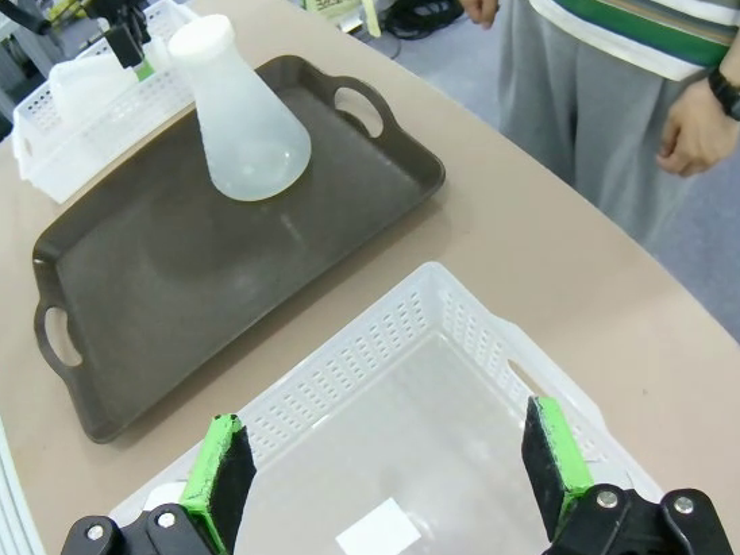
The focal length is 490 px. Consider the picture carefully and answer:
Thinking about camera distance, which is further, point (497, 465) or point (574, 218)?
point (574, 218)

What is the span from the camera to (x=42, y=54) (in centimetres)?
180.1

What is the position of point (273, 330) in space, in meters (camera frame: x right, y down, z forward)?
(-0.081, 0.044, 0.403)

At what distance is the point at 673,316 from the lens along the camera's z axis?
0.34 m

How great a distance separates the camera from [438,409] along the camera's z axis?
34.8cm

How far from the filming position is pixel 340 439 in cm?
35.0

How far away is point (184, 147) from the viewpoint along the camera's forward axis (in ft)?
1.70

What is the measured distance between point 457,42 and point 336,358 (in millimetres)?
1861

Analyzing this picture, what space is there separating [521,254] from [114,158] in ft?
1.60

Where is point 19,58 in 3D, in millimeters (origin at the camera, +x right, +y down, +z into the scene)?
(-1991, -1278, 2076)

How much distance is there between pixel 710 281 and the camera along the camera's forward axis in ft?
3.97

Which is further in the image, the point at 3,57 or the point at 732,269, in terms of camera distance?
the point at 3,57

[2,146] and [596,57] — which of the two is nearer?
[596,57]

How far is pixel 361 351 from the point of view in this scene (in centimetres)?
33.5

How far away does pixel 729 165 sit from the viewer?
1.37m

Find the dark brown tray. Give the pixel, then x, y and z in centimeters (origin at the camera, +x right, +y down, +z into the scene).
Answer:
(177, 280), at (-18.3, 0.1, 44.3)

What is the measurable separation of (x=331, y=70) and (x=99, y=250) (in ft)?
1.10

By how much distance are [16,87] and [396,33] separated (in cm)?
214.7
